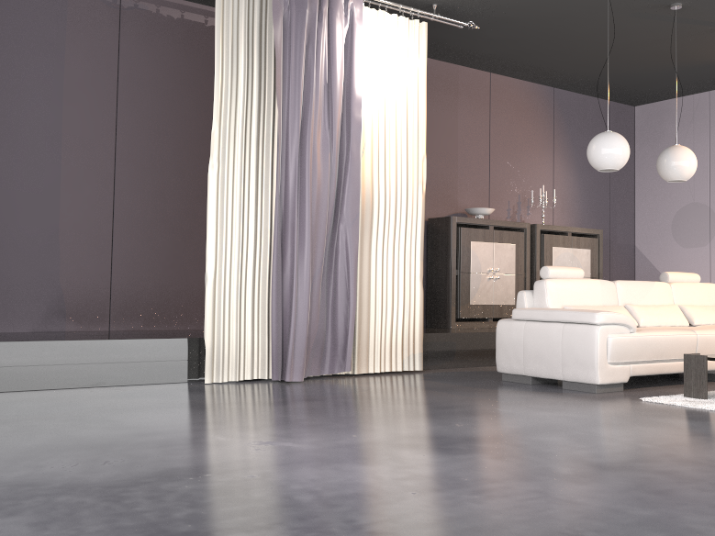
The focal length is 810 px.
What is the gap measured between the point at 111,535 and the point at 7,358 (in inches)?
125

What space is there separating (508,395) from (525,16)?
3.45 m

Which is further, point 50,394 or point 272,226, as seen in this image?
point 272,226

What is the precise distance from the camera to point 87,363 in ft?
16.9

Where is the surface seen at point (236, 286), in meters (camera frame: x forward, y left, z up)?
(5.59, 0.83, -0.13)

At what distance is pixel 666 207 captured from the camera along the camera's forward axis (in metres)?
9.65

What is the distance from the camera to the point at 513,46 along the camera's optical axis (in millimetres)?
7694

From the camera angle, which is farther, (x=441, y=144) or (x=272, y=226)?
(x=441, y=144)

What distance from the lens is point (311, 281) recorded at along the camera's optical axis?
227 inches

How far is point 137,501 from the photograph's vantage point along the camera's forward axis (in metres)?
2.43

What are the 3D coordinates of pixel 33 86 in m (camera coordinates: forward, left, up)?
(5.95, 2.38, 1.33)

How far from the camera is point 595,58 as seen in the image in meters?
8.03

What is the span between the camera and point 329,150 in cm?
586

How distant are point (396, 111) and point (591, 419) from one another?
3.17m

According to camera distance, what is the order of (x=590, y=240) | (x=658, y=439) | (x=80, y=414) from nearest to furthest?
(x=658, y=439), (x=80, y=414), (x=590, y=240)

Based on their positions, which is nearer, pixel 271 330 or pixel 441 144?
pixel 271 330

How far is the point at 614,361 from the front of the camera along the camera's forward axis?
534cm

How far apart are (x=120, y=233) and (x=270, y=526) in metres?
4.53

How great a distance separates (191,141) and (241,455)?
13.3ft

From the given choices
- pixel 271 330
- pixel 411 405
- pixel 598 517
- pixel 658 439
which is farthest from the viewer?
pixel 271 330

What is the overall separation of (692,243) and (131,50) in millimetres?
6547

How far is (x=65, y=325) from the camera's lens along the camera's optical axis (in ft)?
19.9

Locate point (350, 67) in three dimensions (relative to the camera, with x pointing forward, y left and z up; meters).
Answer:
(6.01, 0.05, 1.49)
